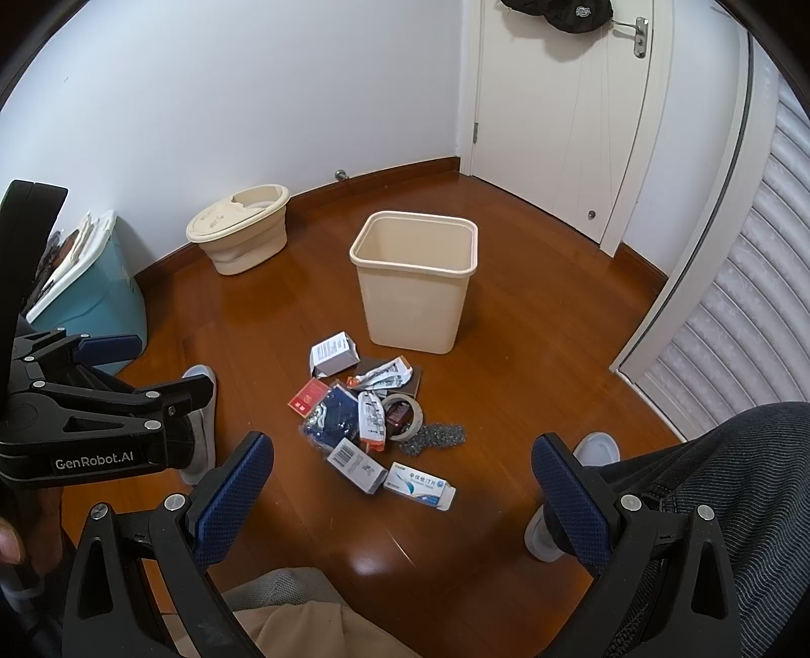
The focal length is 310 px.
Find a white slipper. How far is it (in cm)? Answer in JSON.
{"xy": [201, 419], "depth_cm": 61.1}
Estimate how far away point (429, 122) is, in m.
1.329
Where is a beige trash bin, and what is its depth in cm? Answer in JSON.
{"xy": [409, 277], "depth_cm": 59.9}
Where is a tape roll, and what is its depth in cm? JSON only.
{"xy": [389, 401], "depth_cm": 70.3}
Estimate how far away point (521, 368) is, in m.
0.766
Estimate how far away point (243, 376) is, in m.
0.758
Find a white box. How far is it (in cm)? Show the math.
Pixel: (333, 355)
Opposite edges: (309, 366), (355, 345)
Span in pixels = sqrt((355 - 309)^2 + (366 - 345)^2) = 51 px
Actual span ≈ 12.6 cm
Depth = focal length * actual span / span in pixels = 310 * 12.6 / 51 = 76.6 cm
